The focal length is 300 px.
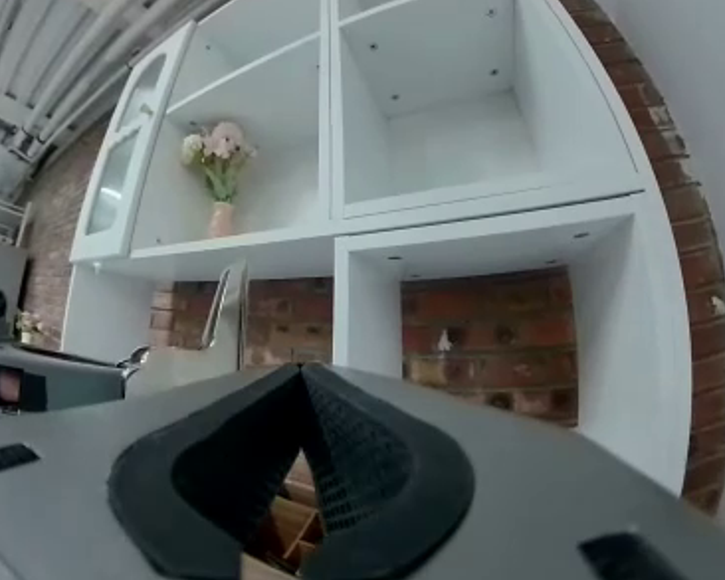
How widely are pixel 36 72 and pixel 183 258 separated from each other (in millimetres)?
2984

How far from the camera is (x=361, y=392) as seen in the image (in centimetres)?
9.2

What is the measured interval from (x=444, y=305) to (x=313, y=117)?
44.8 centimetres

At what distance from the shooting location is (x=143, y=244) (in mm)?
463

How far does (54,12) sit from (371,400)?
2772 mm

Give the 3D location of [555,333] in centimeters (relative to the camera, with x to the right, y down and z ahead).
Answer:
(32.1, 8.2, 48.5)

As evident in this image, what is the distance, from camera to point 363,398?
0.290ft

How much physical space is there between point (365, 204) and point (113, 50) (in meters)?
1.918

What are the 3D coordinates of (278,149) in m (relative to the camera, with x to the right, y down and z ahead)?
(-0.196, -0.334, 0.641)

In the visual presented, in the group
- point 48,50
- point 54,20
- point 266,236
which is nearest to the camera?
point 266,236

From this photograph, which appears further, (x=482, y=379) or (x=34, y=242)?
(x=34, y=242)

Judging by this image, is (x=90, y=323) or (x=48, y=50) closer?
(x=90, y=323)

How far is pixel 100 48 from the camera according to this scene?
42.95 inches

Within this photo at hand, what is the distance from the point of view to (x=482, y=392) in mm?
520

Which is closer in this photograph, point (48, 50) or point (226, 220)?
point (226, 220)

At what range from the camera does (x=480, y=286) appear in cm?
53.4

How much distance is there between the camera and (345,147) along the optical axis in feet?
1.021

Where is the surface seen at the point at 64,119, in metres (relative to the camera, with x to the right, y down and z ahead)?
(-2.351, -1.247, 1.382)

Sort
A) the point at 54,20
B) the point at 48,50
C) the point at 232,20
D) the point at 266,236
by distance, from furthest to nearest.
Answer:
1. the point at 48,50
2. the point at 54,20
3. the point at 232,20
4. the point at 266,236

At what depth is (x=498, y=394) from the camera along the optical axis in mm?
512

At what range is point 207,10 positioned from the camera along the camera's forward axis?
2.909 ft

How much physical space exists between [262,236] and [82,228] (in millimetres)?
589

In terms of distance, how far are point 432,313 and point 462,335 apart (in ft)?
0.211
